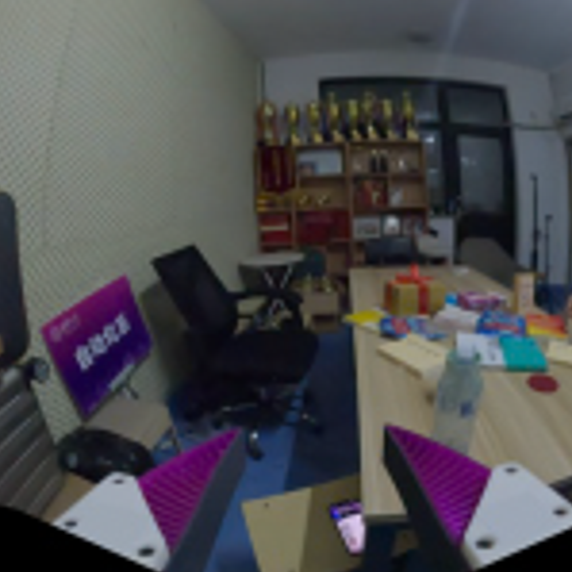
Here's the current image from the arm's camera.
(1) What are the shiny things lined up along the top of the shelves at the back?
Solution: Gold trophies
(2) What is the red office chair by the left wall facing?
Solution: The office chair there is black, not red.
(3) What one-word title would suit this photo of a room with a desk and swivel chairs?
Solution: Office
(4) Taking 0.3 m as the threshold, is the point seen at (301,543) beyond it from the camera?
Solution: Yep.
